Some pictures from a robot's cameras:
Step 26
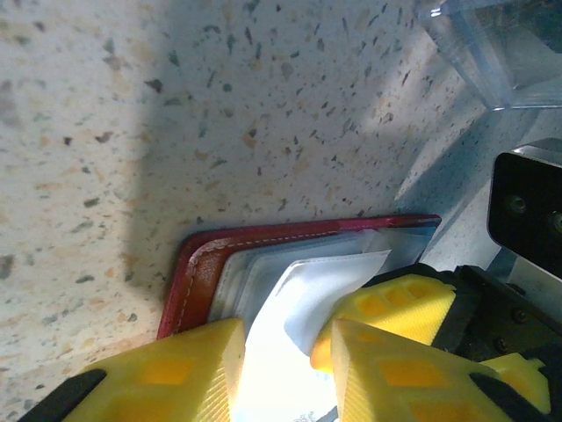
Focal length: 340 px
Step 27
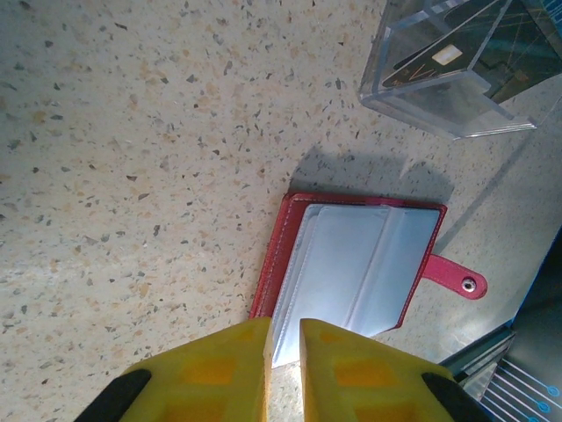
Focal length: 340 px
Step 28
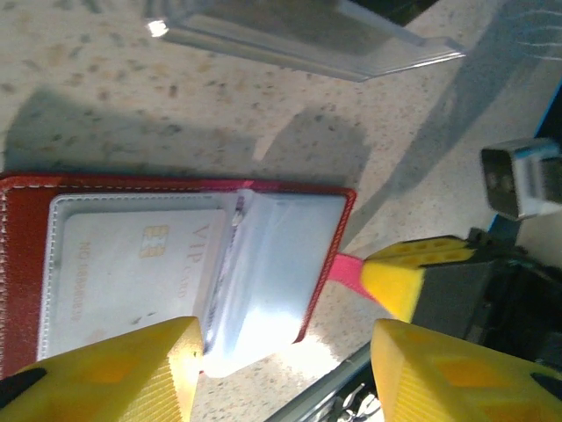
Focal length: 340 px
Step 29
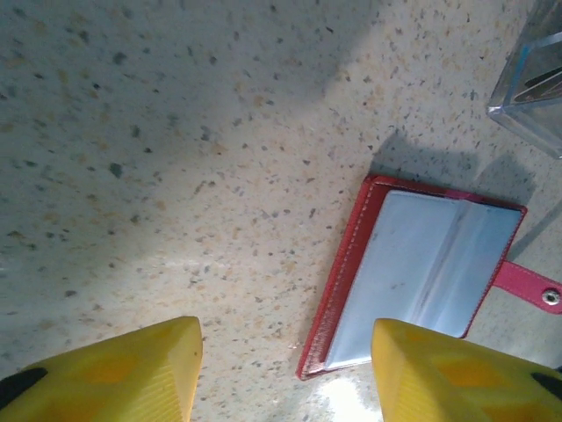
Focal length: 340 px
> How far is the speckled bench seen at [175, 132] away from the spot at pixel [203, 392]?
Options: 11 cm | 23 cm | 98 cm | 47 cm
11 cm
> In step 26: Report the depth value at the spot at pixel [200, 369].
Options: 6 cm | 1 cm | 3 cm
6 cm
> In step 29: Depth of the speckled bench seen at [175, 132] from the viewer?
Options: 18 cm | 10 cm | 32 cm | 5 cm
10 cm
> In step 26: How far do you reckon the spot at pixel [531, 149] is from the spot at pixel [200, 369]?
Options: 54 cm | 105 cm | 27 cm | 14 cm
14 cm
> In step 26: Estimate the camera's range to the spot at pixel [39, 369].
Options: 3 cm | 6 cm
6 cm
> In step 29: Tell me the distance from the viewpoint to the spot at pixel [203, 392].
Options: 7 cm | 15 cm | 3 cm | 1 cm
15 cm
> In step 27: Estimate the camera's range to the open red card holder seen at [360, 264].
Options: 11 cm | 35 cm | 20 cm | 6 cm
20 cm
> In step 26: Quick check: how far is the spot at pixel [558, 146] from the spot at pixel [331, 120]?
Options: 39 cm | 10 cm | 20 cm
10 cm
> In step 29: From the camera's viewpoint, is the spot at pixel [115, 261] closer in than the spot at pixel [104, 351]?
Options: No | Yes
No
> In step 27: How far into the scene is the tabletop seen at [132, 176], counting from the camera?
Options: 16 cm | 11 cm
11 cm
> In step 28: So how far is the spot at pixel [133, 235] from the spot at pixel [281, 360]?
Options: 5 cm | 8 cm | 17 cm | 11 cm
17 cm
